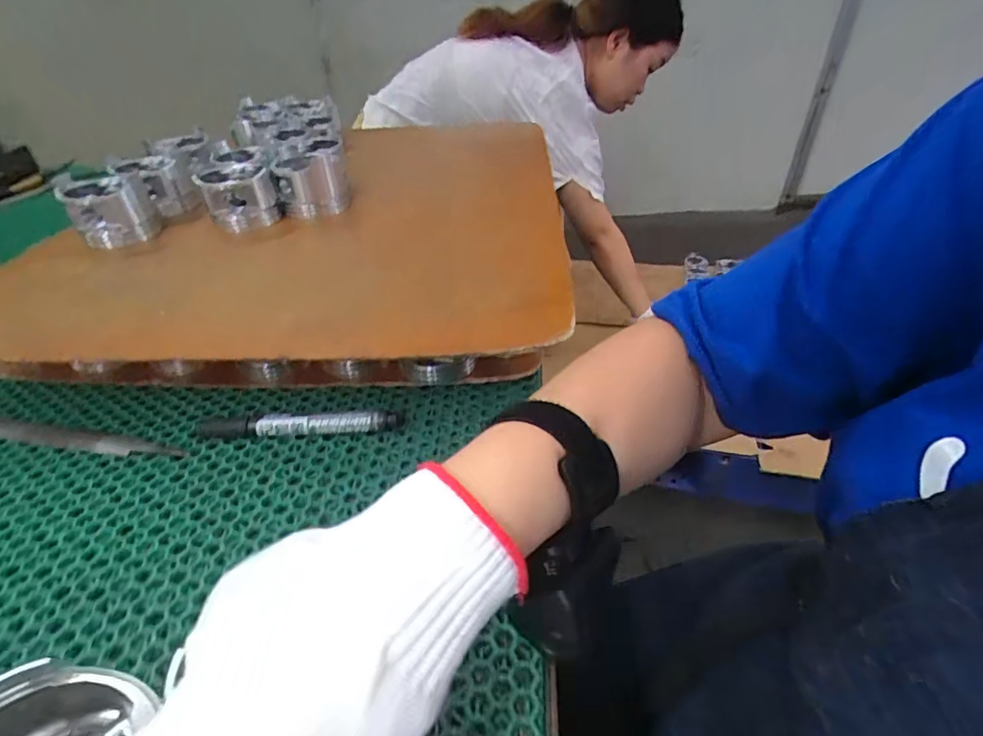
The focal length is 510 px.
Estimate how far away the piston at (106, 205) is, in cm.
50.2
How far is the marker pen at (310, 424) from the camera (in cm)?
36.8
